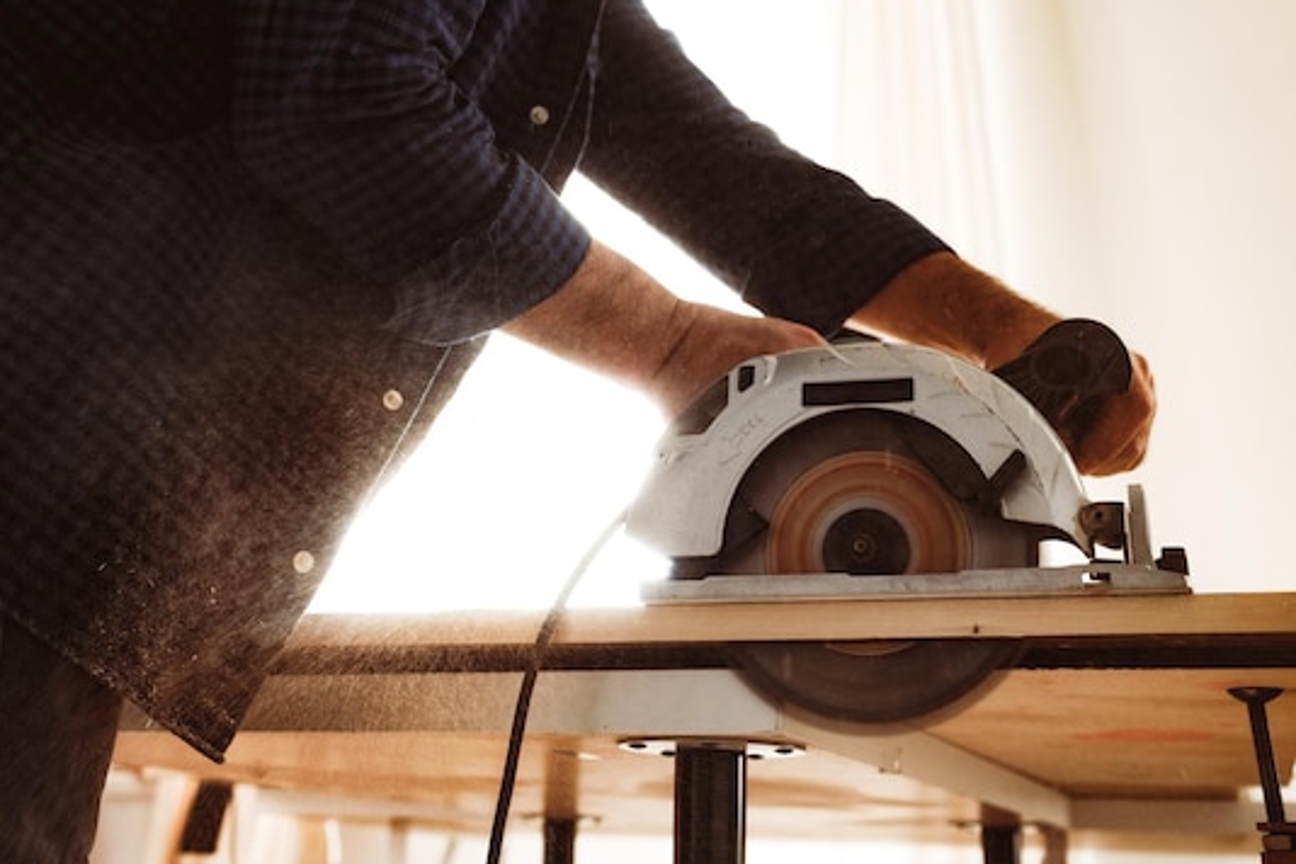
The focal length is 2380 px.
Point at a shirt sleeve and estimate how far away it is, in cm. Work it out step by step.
Pixel: (734, 180)
Edges: (603, 69), (870, 297)
Apparent size = √((870 - 603)² + (297 - 69)²) = 351 px
Actual size ≈ 23.0 cm
Distance = focal length × actual size / apparent size = 2380 × 23.0 / 351 = 156.0 cm
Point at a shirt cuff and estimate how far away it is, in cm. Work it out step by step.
Pixel: (493, 268)
Edges: (399, 333), (569, 212)
Apparent size = √((569 - 399)² + (333 - 212)²) = 209 px
Actual size ≈ 10.7 cm
Distance = focal length × actual size / apparent size = 2380 × 10.7 / 209 = 121.8 cm
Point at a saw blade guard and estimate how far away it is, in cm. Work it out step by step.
Pixel: (860, 406)
Edges: (656, 455), (1059, 445)
Apparent size = √((1059 - 656)² + (455 - 445)²) = 403 px
Actual size ≈ 20.3 cm
Distance = focal length × actual size / apparent size = 2380 × 20.3 / 403 = 119.9 cm
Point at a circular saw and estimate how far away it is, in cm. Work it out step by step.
Pixel: (889, 506)
Edges: (632, 535), (1137, 496)
Apparent size = √((1137 - 632)² + (535 - 496)²) = 507 px
Actual size ≈ 25.2 cm
Distance = focal length × actual size / apparent size = 2380 × 25.2 / 507 = 118.3 cm
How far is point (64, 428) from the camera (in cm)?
114.0
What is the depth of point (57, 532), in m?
1.13
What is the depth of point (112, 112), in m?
1.21
